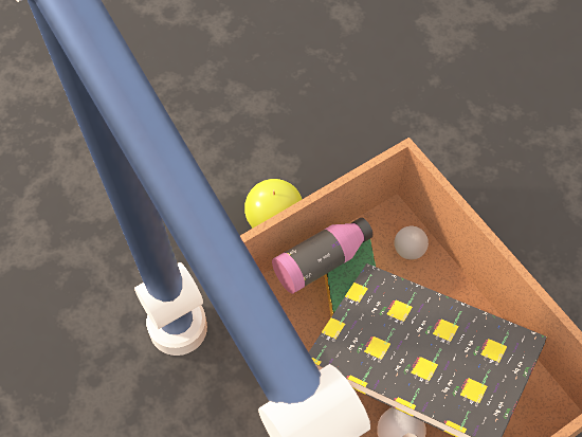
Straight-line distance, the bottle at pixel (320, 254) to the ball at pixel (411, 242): 138 millimetres.
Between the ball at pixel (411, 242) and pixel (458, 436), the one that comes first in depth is pixel (458, 436).
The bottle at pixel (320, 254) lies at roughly 1059 millimetres from the camera.
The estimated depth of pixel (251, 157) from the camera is 1242 millimetres.
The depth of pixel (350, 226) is 1089 millimetres.
